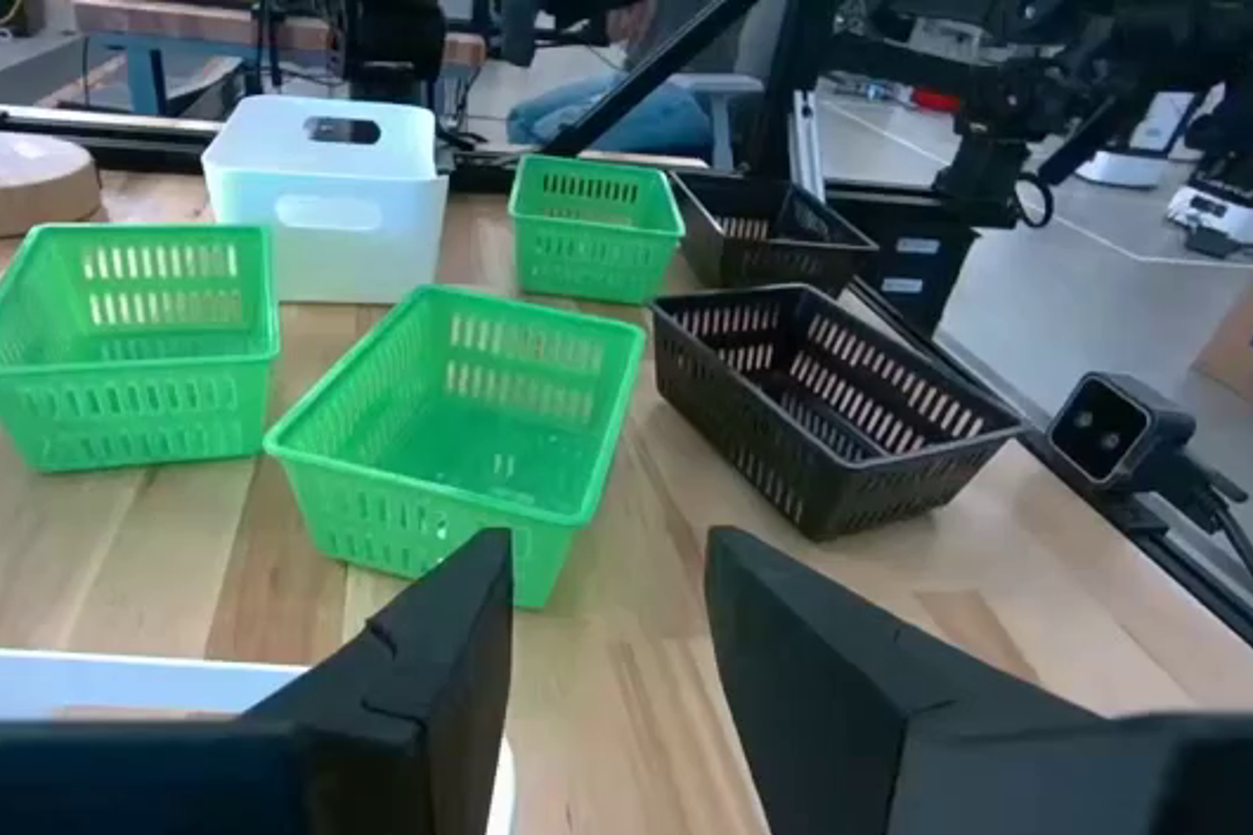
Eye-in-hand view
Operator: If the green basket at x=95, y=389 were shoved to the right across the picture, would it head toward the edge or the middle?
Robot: the middle
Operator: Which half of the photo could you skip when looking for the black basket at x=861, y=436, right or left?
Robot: left
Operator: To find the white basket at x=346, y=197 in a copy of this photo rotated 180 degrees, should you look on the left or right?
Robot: right
